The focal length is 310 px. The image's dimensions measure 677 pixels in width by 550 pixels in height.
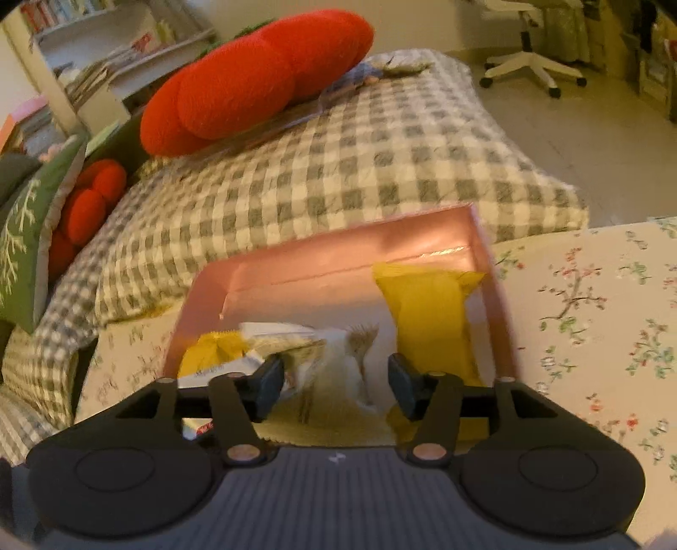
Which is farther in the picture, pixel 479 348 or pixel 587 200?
pixel 587 200

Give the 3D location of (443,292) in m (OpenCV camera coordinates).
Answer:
(0.060, 0.002, 0.170)

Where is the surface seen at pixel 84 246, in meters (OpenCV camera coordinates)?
(-0.499, -0.085, 0.475)

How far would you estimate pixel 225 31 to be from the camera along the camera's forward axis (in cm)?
138.0

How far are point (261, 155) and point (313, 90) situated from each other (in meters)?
0.105

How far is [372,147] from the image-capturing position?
0.837 feet

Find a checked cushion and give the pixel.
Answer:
(339, 169)

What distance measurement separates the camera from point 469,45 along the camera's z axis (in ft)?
4.428

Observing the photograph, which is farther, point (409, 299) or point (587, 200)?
point (587, 200)

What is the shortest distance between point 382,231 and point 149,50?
6.618ft

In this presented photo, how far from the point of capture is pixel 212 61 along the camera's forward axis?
0.273 m

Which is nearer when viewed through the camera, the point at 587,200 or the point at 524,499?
the point at 524,499

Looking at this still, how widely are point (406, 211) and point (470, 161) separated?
0.069 meters

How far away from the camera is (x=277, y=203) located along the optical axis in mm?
271

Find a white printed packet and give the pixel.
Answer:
[339,372]

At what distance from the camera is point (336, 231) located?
24.7 centimetres

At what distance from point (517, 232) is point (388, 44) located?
1.882 m

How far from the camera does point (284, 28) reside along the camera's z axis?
0.879ft

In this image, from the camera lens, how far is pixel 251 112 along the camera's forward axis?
0.976ft

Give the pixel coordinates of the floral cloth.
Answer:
(593, 305)
